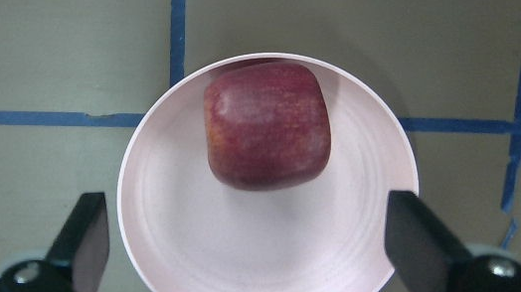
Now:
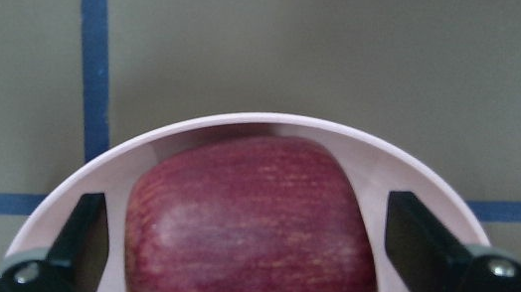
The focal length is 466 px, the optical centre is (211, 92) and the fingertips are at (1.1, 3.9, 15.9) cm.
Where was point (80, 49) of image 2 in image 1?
[169, 25]
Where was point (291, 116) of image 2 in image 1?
[289, 54]
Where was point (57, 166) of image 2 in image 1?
[154, 94]
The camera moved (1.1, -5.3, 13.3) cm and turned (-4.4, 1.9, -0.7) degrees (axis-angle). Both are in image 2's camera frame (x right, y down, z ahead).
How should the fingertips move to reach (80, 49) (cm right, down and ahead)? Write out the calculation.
In image 1: (169, 25)
Lens distortion: small
Corrected for the turn = (169, 25) rotated by (4.4, -1.9, 0.7) degrees = (154, -13)
Shift in x = 154 - 80 = 74 px
Pixels from centre = 154 - 211 = -57 px
Depth = (focal length * move right - pixels from centre * move ahead) / shift = (466 * 1.1 - (-57) * 13.3) / 74 = (512.6 - (-758.1)) / 74 = 1270.7 / 74 = 17.2 cm
Right of the camera = (x - centre x) * depth / focal length = (80 - 211) * 17.2 / 466 = -4.8 cm
Down from the camera = (y - centre y) * depth / focal length = (49 - 92) * 17.2 / 466 = -1.6 cm
From the fingertips = (right, down, depth) - fingertips = (-4.8, -1.6, 17.2) - (1.1, 3.9, 15.9) = (-5.9, -5.5, 1.3) cm
Would the fingertips close on that exact spot? no
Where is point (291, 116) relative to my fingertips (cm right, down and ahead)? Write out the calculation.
In image 1: (289, 54)
Lens distortion: small
Corrected for the turn = (289, 54) rotated by (4.4, -1.9, 0.7) degrees = (275, 19)
Shift in y = 19 - 116 = -97 px
Pixels from centre = 19 - 92 = -73 px
Depth = (focal length * move down - pixels from centre * move ahead) / shift = (466 * (-5.3) - (-73) * 13.3) / (-97) = (-2469.8 - (-970.9)) / (-97) = -1498.9 / (-97) = 15.5 cm
Right of the camera = (x - centre x) * depth / focal length = (291 - 211) * 15.5 / 466 = 2.7 cm
Down from the camera = (y - centre y) * depth / focal length = (116 - 92) * 15.5 / 466 = 0.8 cm
From the fingertips = (right, down, depth) - fingertips = (2.7, 0.8, 15.5) - (1.1, 3.9, 15.9) = (1.6, -3.1, -0.4) cm
Would the fingertips close on that exact spot? no
